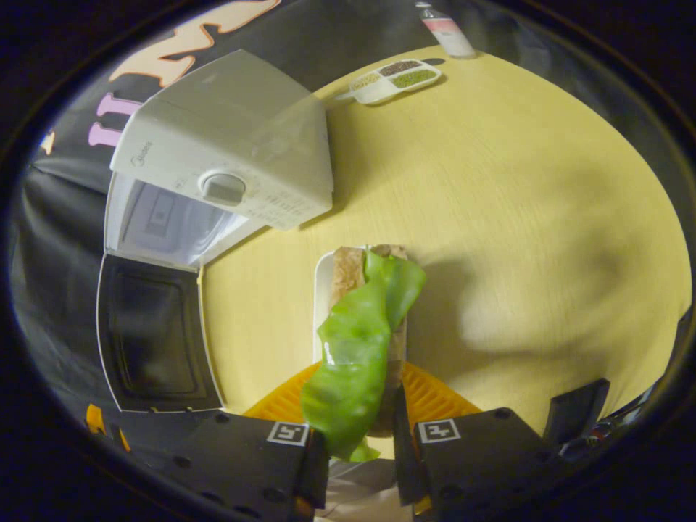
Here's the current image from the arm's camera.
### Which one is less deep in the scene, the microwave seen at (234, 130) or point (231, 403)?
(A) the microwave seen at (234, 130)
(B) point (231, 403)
A

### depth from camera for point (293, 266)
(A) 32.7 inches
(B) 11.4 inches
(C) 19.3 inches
B

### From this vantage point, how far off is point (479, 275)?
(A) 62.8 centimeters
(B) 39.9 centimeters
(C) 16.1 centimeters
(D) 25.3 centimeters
C

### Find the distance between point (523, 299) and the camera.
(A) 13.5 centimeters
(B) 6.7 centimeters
A

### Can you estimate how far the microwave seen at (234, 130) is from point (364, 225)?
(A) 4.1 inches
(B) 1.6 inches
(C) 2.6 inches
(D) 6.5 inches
D

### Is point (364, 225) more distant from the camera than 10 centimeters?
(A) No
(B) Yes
B

